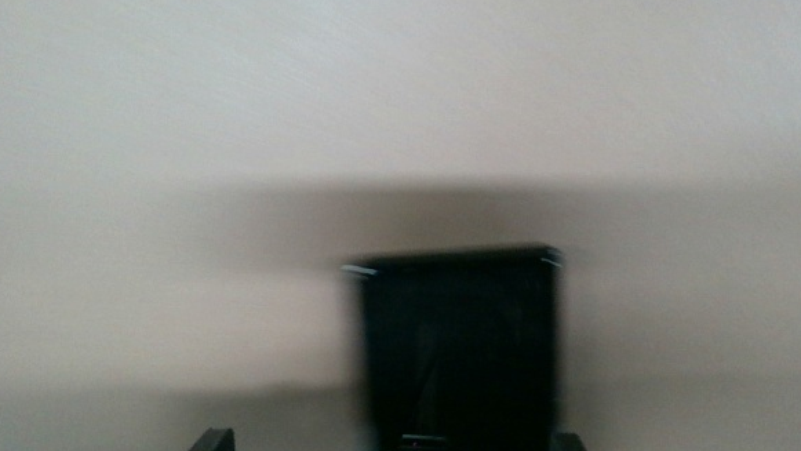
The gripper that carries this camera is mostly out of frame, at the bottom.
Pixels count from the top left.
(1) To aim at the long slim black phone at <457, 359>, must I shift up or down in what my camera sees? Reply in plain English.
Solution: Should be up.
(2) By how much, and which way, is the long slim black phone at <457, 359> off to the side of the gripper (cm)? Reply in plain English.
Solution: Probably 2.0 cm right.
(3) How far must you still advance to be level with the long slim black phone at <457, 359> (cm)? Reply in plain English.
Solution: Looks like 0.7 cm.
